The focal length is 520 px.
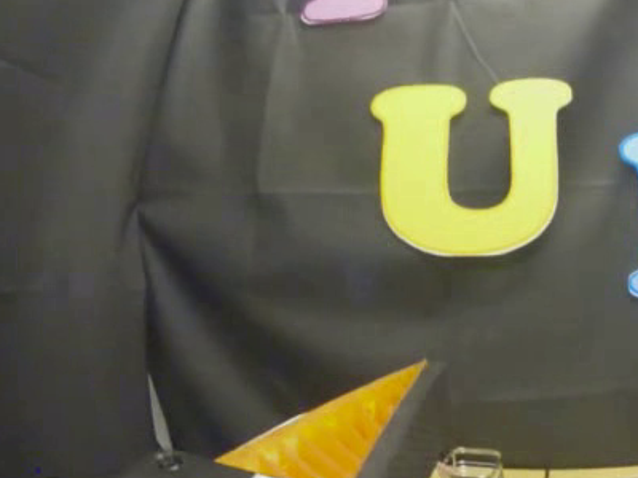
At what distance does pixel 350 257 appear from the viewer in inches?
34.35

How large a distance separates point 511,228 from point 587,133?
222 millimetres

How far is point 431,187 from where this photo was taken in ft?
2.68

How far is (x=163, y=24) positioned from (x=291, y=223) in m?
0.64

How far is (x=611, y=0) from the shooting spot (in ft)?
2.35

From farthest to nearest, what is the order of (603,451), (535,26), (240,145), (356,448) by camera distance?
(240,145)
(535,26)
(603,451)
(356,448)

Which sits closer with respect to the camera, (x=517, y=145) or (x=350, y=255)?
(x=517, y=145)

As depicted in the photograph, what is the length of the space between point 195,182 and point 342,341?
0.45m

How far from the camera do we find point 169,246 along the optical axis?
103.5 centimetres

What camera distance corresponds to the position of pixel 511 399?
764 millimetres

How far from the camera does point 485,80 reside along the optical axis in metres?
0.80

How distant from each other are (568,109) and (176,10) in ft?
3.15

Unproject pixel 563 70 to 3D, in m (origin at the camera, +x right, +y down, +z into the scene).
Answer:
(0.405, -0.325, 0.743)

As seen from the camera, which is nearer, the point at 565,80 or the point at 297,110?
the point at 565,80

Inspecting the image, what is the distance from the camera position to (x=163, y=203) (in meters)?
1.05

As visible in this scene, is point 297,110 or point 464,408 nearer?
point 464,408

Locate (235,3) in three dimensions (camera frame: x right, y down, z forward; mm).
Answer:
(-242, -580, 1076)

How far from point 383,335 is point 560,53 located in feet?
2.09

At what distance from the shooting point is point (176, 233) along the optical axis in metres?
1.03

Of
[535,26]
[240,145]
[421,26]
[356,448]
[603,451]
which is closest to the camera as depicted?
[356,448]

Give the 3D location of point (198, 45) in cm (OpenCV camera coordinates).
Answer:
(-31.1, -46.1, 108.2)

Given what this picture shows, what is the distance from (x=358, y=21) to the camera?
3.047ft

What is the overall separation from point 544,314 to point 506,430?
0.805 feet
